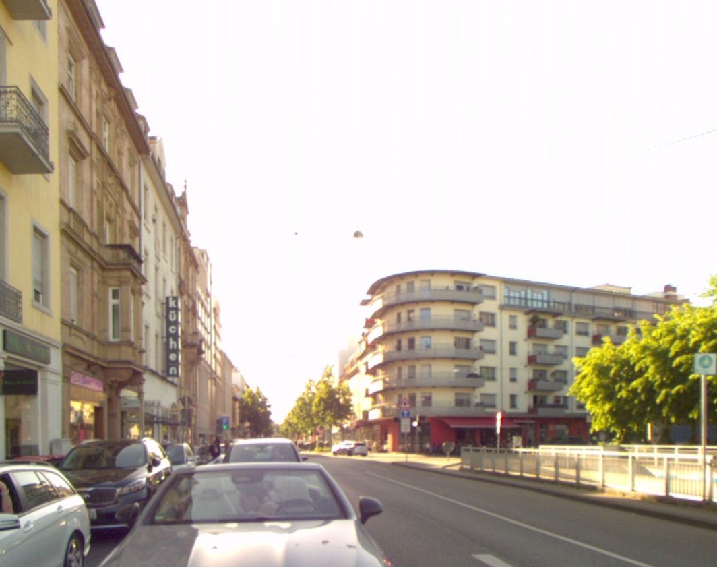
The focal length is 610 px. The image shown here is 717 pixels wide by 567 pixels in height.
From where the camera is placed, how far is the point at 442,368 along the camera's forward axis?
62.6 metres

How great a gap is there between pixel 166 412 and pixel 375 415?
33.5 meters

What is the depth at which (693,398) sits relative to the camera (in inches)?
1193

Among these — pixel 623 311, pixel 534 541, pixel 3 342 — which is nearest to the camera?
pixel 534 541

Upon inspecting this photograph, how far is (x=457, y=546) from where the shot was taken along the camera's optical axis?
8.88 m

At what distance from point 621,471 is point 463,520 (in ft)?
19.2

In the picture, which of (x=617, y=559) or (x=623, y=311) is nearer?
(x=617, y=559)

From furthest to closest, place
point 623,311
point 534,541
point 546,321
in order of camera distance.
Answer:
point 623,311 > point 546,321 > point 534,541

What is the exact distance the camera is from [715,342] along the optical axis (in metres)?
29.0

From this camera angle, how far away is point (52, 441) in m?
16.7

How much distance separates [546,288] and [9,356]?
64.1 meters

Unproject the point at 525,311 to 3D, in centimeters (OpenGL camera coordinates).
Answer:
(1738, -330, -6970)

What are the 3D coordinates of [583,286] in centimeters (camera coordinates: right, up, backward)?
(2439, -89, -7381)

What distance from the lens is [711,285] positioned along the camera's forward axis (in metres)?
49.0

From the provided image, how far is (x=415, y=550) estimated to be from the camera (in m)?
8.56

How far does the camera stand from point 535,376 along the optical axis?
68.8 m

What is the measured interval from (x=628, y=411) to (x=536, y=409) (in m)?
34.4

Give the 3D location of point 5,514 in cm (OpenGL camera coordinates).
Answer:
(-374, -234, -572)

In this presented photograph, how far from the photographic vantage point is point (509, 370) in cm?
6706

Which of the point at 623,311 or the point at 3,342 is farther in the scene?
the point at 623,311

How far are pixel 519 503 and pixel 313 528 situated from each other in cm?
1195

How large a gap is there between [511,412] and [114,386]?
4928cm

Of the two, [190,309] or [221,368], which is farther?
[221,368]
